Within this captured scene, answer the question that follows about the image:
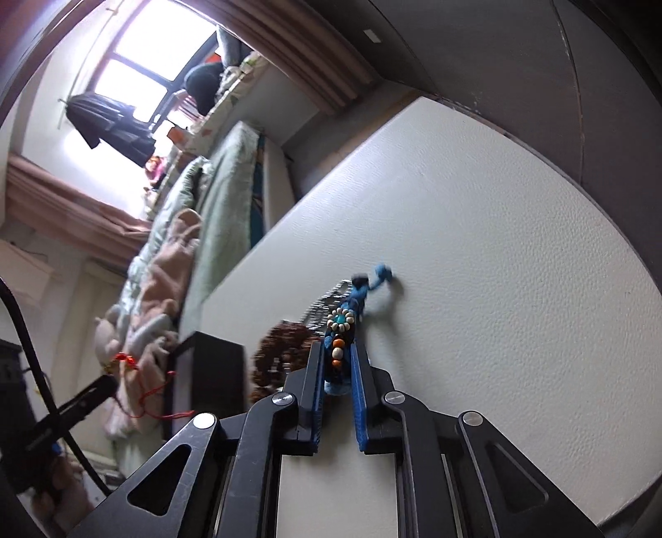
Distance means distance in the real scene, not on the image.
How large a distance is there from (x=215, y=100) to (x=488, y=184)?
1.928 metres

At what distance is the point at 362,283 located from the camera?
0.163 metres

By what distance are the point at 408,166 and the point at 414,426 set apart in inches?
7.50

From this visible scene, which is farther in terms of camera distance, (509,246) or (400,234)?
(400,234)

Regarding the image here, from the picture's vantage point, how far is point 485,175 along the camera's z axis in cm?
13.4

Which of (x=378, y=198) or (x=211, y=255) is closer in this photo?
(x=378, y=198)

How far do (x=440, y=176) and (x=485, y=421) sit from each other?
161 mm

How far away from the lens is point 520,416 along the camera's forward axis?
80 millimetres

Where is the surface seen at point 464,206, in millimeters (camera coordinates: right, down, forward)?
(82, -50, 141)

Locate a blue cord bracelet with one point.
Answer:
[351,306]

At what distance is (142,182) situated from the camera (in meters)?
1.805

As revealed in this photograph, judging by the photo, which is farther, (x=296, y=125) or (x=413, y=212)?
(x=296, y=125)

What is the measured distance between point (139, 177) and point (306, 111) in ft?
5.828

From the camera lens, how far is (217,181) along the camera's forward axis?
0.773m

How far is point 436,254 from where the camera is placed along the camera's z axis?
0.476 ft

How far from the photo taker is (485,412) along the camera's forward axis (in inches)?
3.69

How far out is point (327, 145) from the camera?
1287 millimetres

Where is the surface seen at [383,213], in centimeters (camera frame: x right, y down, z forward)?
(3.8, -5.5, 18.8)
